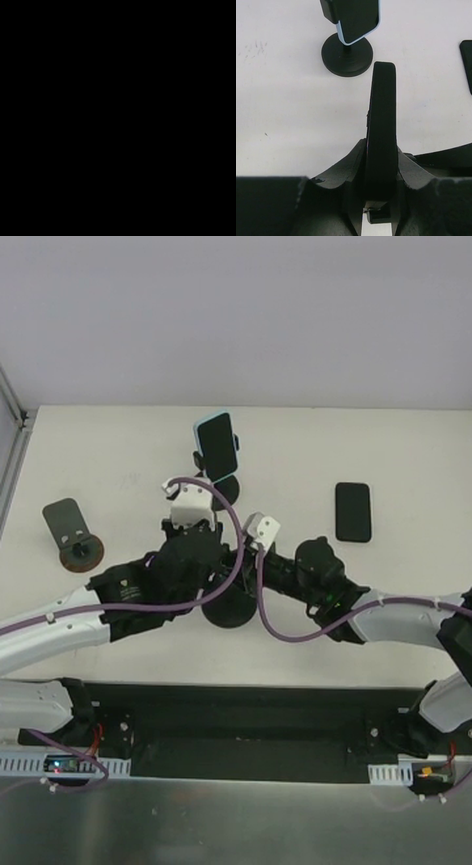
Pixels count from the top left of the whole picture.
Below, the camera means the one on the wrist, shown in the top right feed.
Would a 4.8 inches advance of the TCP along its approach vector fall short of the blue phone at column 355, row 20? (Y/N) Y
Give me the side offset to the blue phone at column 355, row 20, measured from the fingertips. 1.2 inches left
